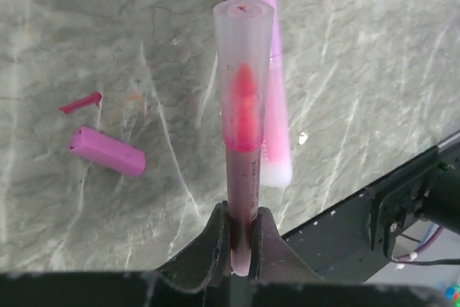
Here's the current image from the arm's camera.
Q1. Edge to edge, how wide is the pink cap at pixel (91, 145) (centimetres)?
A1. 1.2 centimetres

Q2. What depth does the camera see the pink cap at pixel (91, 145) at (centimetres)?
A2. 14.2 centimetres

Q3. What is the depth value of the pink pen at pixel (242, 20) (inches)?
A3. 3.0 inches

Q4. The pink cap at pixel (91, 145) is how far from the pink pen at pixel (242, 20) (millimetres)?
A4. 95 millimetres

